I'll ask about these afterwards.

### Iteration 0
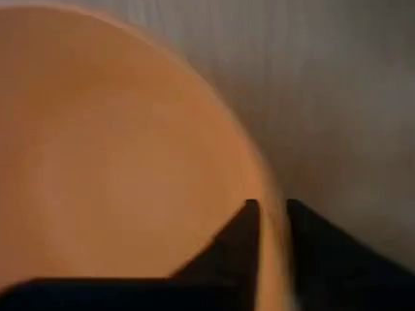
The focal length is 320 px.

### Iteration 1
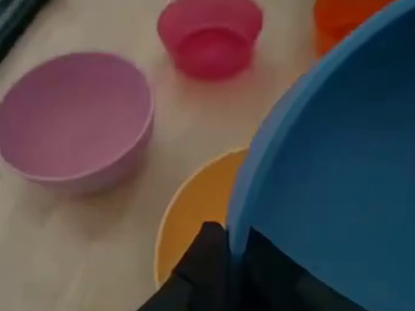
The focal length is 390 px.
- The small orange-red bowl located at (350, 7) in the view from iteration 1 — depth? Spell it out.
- Forty-six centimetres
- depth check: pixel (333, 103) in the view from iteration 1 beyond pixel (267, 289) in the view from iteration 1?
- Yes
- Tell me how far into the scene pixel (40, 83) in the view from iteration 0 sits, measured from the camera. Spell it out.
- Fifteen centimetres
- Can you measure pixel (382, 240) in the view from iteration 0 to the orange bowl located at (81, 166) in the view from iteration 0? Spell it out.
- Fifteen centimetres
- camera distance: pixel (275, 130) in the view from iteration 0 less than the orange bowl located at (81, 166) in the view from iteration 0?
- Yes
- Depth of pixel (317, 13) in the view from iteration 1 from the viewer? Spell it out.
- Forty-four centimetres
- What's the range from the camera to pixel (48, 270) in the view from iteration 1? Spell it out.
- Thirty-four centimetres
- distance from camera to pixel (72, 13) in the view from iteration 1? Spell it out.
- Fifty-four centimetres
